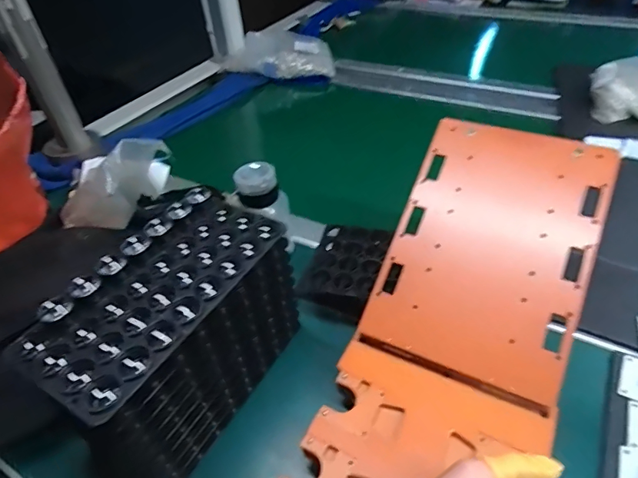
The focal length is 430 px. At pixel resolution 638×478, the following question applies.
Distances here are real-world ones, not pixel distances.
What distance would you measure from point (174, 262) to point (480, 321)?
25.2cm

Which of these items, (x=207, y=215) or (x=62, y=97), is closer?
(x=207, y=215)

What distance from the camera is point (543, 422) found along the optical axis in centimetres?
33.0

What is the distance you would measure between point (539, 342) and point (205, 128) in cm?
69.3

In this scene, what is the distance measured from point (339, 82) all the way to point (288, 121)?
0.133m

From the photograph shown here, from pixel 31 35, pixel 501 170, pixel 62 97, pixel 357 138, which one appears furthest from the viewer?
pixel 357 138

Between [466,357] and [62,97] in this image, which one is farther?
[62,97]

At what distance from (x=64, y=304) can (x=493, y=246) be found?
339 mm

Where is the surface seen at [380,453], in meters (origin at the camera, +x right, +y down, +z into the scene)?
(0.046, 0.161, 0.324)

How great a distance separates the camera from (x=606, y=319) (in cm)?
42.4

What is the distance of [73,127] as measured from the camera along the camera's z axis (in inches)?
28.61

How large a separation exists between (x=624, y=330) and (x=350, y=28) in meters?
1.020

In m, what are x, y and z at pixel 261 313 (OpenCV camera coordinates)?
(-0.050, 0.066, 0.379)

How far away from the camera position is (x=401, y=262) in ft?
1.307

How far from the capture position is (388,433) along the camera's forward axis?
334mm

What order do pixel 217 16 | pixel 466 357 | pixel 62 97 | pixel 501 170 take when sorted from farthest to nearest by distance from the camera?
1. pixel 217 16
2. pixel 62 97
3. pixel 501 170
4. pixel 466 357

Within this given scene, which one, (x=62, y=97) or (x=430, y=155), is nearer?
(x=430, y=155)

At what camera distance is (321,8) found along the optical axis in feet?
4.099

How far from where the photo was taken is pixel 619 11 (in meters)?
1.067

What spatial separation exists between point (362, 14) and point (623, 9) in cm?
65.0

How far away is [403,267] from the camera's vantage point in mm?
394

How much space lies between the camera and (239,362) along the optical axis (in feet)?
1.222

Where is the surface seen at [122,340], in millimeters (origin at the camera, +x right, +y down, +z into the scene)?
(-130, 67, 287)
